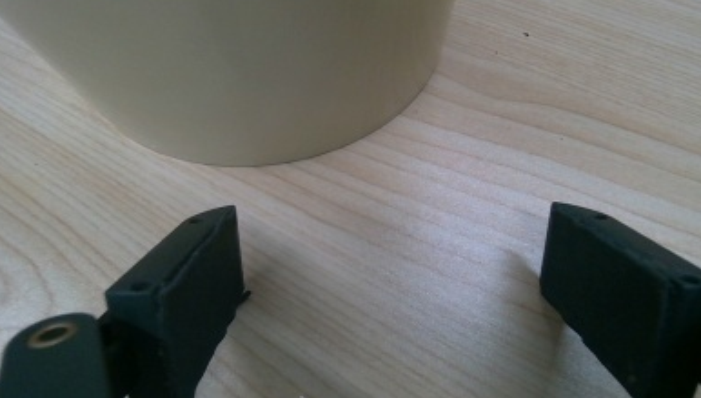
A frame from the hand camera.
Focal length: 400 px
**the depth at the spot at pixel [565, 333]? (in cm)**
It's about 9.5 cm away.

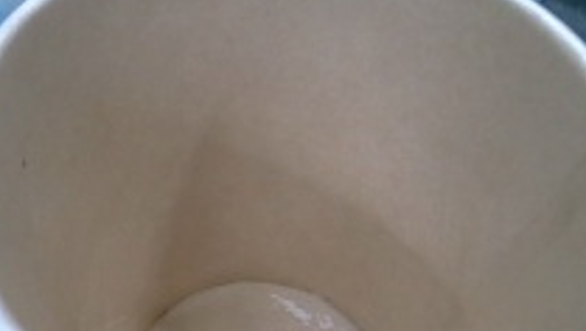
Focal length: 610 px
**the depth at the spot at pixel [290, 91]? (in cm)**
It's about 10.8 cm away.

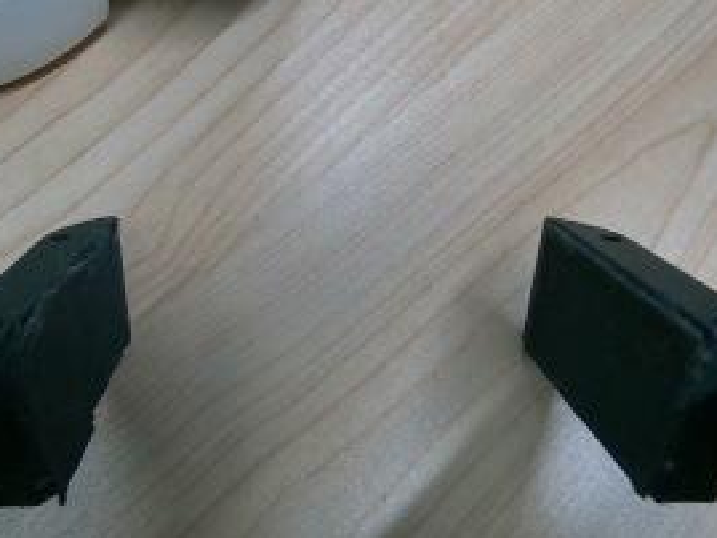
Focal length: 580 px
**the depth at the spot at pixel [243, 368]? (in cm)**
It's about 10.0 cm away.

